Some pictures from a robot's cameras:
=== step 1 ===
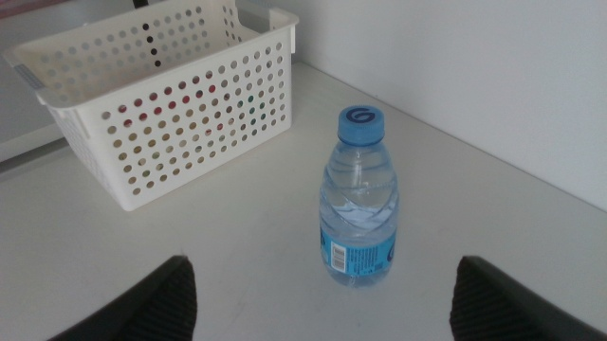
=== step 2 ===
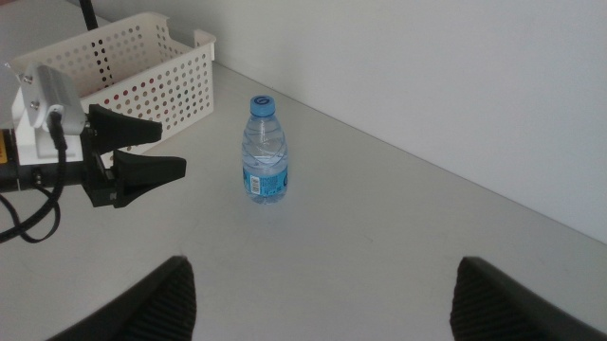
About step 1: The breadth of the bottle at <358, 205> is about 6 centimetres.
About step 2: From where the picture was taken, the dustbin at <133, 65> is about 83 centimetres away.
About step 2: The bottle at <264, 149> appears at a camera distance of 57 centimetres.
